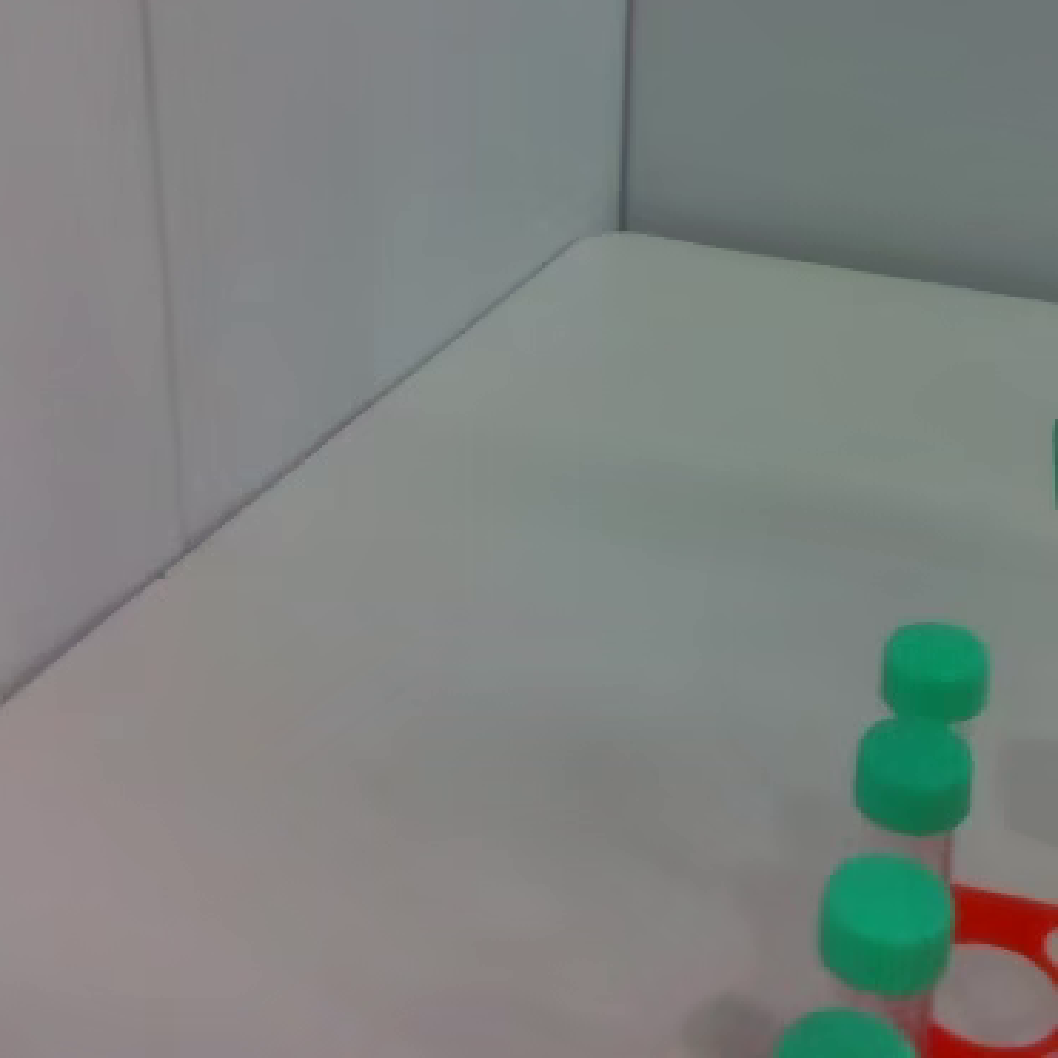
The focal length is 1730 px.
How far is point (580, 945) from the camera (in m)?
0.41
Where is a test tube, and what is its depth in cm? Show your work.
Pixel: (888, 916)
Endpoints: (820, 927), (944, 962)
Span in pixels = sqrt((944 - 820)^2 + (962 - 927)^2) = 129 px
True span: about 1.9 cm
Distance = focal length * true span / span in pixels = 1730 * 1.9 / 129 = 25.5 cm
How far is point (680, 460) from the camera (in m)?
0.65
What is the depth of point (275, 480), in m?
0.60
